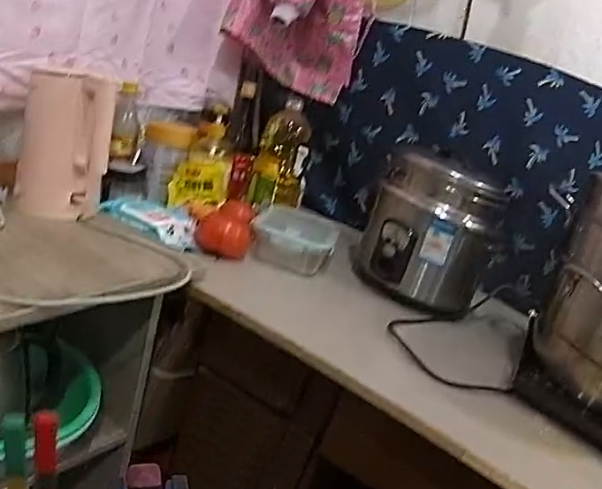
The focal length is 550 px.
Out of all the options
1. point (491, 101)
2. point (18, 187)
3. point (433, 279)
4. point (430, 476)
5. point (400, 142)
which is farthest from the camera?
point (400, 142)

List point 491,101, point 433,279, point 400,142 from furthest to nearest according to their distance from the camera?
1. point 400,142
2. point 491,101
3. point 433,279

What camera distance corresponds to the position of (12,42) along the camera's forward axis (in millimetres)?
778

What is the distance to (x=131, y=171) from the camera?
1.00 meters

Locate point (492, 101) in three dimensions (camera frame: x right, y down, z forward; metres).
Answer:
(0.427, -0.317, 1.107)

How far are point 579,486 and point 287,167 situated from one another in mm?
816

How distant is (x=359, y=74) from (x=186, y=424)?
88.5cm

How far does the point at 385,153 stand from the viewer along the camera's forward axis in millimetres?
1280

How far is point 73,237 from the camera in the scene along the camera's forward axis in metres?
0.77

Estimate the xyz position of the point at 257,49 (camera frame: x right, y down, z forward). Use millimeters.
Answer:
(-74, -433, 1155)

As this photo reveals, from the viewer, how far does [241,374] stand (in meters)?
0.93

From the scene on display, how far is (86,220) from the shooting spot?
2.783 feet

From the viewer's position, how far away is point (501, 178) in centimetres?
113.4

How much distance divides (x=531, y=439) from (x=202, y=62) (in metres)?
1.01

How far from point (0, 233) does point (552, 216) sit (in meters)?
1.05

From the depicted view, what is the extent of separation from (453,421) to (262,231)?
462 millimetres

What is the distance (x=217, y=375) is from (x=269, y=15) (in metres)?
0.77

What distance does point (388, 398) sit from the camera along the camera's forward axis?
2.177 ft

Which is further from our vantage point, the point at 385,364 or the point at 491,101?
the point at 491,101

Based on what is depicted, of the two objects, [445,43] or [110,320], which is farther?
[445,43]

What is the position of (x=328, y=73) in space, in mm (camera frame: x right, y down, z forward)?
(81, -402, 1251)

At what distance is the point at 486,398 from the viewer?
751mm

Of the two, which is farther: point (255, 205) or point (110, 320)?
point (255, 205)
